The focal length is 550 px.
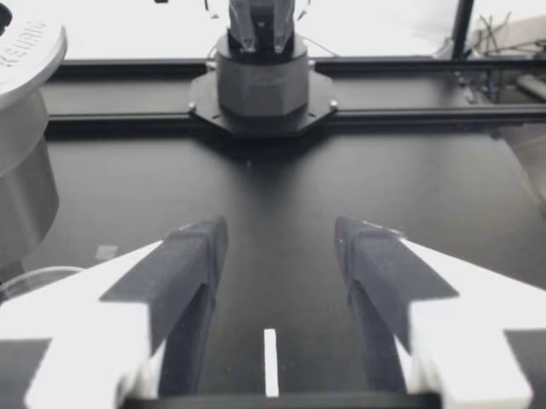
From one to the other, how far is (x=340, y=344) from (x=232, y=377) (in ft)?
0.30

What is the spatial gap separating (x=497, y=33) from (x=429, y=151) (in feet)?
1.09

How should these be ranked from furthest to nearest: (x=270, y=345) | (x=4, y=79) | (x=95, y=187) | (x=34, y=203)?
(x=95, y=187) → (x=270, y=345) → (x=34, y=203) → (x=4, y=79)

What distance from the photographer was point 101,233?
1.768 ft

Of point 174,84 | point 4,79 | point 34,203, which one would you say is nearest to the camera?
point 4,79

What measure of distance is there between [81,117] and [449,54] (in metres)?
0.54

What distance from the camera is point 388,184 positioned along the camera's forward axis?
606mm

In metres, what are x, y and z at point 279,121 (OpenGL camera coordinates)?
(-0.013, 0.097, -0.658)

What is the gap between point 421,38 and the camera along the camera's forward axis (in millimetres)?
863

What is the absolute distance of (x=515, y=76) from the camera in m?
0.84

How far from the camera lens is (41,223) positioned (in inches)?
10.49

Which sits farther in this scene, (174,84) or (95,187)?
(174,84)

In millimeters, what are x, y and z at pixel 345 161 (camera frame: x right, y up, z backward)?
(65, 47, -637)

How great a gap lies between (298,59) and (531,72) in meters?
0.42

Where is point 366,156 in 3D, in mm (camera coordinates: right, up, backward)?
(90, 54, -646)

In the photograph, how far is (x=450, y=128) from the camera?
697 millimetres

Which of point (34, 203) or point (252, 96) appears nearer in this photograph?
point (34, 203)

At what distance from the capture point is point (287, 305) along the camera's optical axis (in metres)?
0.47

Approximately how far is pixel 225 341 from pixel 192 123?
1.055 feet

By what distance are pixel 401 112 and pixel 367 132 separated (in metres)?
0.06

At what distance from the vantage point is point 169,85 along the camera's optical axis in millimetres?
761

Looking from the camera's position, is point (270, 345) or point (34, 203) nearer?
point (34, 203)

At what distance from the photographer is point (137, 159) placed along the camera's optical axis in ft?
2.07
